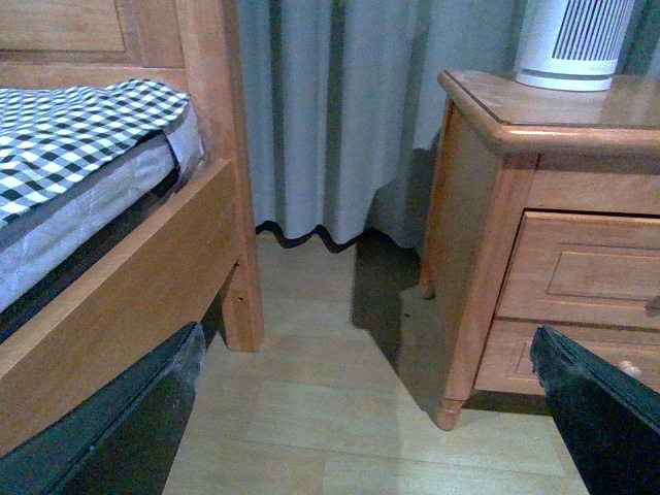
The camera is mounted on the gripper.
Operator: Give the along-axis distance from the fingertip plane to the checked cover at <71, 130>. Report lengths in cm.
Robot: 28.8 cm.
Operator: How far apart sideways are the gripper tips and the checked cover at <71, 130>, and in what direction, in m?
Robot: Left 0.235 m.
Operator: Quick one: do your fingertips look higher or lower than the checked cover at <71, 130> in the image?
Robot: Lower.
